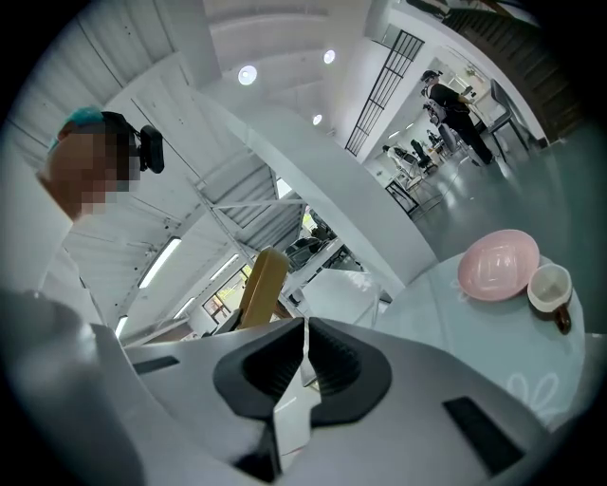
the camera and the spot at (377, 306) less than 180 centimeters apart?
yes
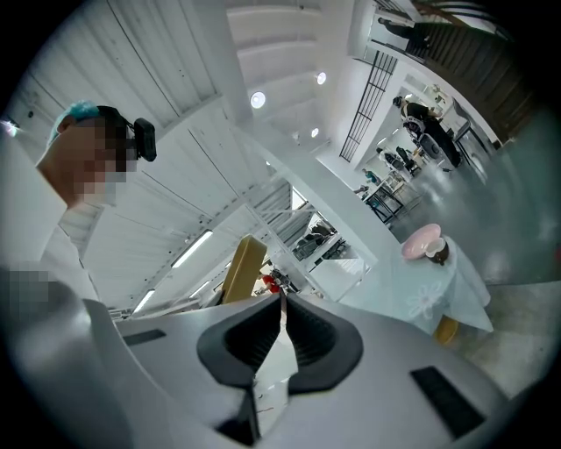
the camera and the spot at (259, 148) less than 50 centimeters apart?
no
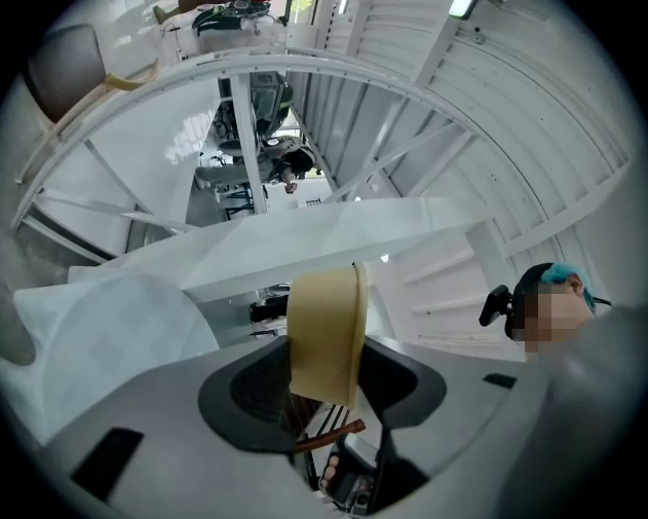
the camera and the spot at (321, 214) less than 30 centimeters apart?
no
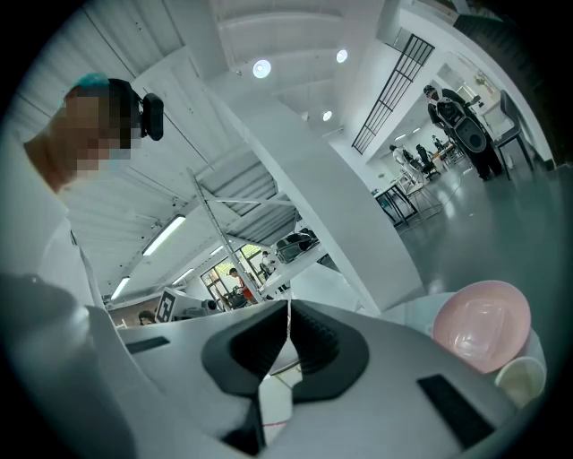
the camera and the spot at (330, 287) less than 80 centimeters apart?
no
